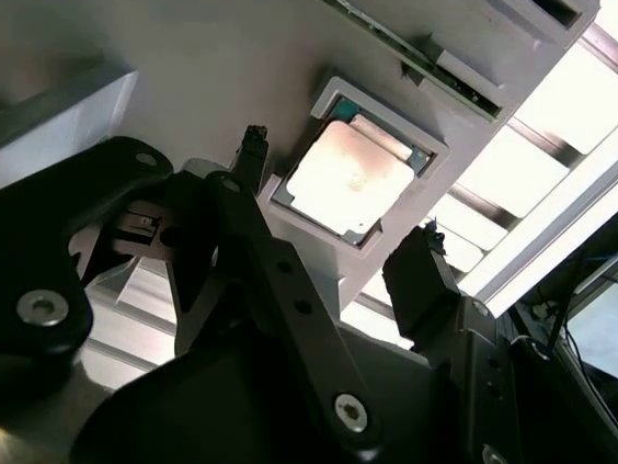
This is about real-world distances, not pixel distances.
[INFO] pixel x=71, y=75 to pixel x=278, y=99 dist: 86 mm
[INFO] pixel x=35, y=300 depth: 61 mm
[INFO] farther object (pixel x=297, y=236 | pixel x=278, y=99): Pixel x=297, y=236
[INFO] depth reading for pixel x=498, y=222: 220 mm
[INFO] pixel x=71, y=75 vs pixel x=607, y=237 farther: Pixel x=607, y=237
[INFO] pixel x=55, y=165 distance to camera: 87 mm
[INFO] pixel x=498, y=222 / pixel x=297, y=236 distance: 102 mm
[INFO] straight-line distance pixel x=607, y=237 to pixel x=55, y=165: 1260 mm
